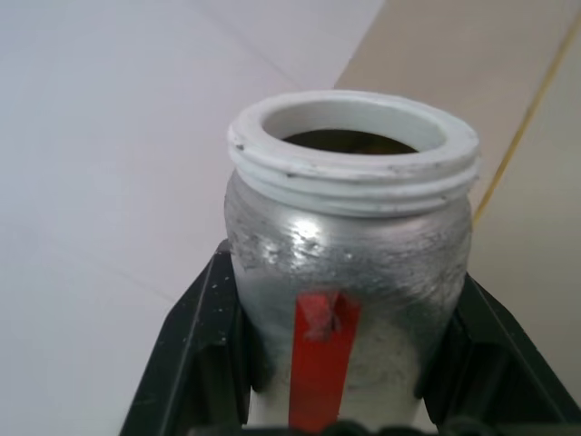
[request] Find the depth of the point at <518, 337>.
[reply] Maybe 6.1 centimetres.
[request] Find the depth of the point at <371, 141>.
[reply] Maybe 6.9 centimetres.
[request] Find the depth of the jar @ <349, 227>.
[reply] Maybe 5.3 centimetres.
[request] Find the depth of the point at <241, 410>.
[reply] Maybe 6.6 centimetres.
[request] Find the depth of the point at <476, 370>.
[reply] Maybe 6.1 centimetres.
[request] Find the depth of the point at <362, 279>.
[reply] Maybe 5.4 centimetres.
